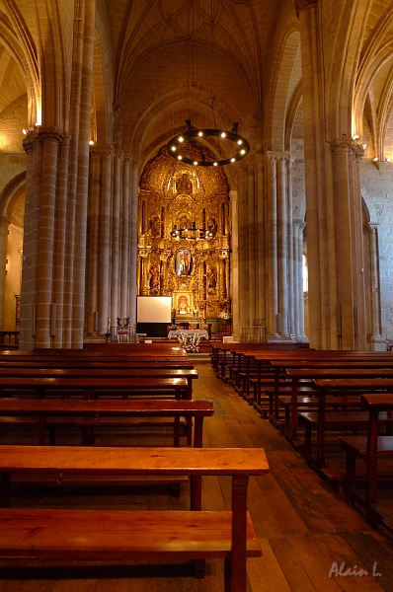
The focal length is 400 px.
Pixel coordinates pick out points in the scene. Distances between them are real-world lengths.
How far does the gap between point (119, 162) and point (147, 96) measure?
336 cm

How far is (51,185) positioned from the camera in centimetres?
914

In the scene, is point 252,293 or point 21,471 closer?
point 21,471

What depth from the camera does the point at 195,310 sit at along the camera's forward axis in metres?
26.0

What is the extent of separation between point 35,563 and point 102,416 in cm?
185

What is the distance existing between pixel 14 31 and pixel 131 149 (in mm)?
7382

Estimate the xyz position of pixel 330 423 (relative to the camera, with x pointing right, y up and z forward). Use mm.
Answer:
(1178, -1126, 3559)

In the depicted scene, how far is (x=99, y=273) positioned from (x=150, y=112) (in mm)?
7853

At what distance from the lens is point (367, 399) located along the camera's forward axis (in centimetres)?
268

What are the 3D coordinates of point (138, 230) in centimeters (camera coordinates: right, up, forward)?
(-373, 425, 2612)

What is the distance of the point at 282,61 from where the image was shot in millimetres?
15547

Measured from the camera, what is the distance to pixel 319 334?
10211 millimetres

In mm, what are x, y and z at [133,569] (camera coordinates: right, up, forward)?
(-319, -1393, 2055)

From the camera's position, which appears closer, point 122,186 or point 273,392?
point 273,392

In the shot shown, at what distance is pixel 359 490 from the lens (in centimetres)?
312

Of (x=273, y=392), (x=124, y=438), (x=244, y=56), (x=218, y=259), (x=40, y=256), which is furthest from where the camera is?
(x=218, y=259)

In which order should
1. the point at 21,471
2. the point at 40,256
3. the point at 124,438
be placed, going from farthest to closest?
the point at 40,256
the point at 124,438
the point at 21,471

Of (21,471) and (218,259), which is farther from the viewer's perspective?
(218,259)

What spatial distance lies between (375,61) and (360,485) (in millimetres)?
13938

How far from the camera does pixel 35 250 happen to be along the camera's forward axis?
9.09m

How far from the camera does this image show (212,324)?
25.6 metres

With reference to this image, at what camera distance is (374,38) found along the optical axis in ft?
38.6

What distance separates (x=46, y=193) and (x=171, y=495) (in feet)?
25.9
